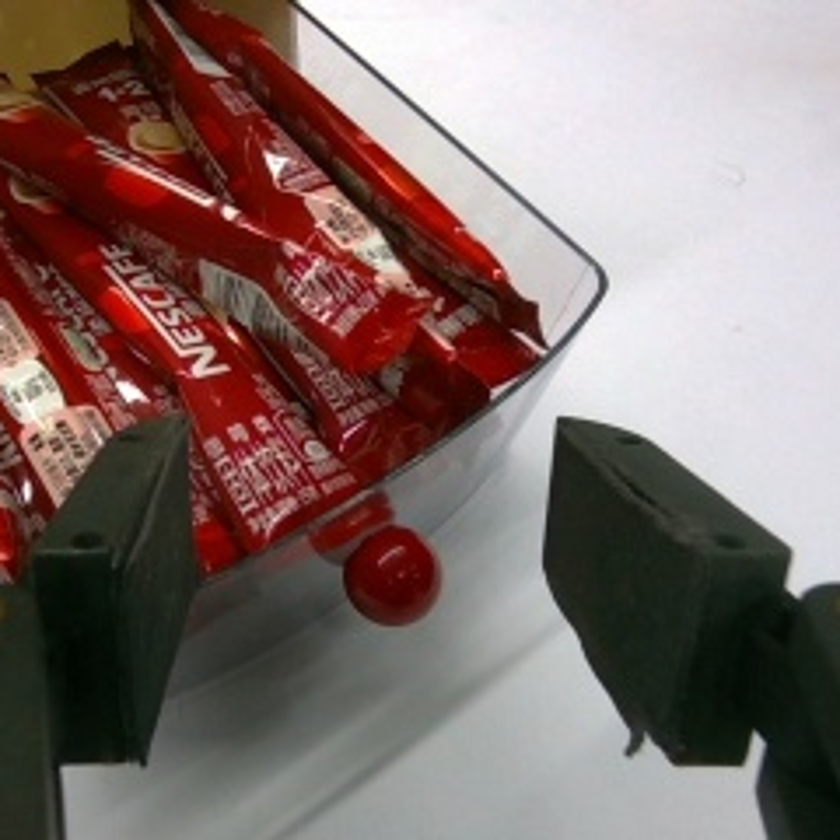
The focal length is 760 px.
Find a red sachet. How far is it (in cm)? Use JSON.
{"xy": [215, 253], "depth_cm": 13.4}
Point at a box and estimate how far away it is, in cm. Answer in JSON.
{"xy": [288, 568], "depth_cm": 12.5}
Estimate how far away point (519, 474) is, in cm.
18.5
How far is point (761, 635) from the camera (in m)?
0.069
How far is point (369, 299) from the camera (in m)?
0.128
